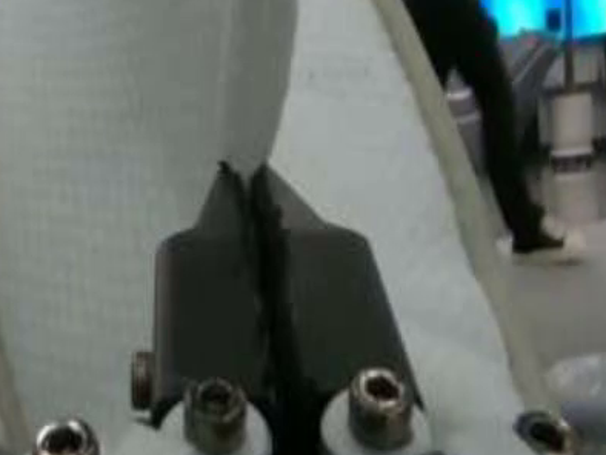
depth reading for the spot at (53, 162)	16.1cm
3D dist the spot at (77, 315) to the spot at (114, 25)	4.8cm
the spot at (460, 357) camera distance	15.4cm
estimated depth of the spot at (114, 25)	16.0cm
the spot at (56, 0) distance to camera	17.1cm
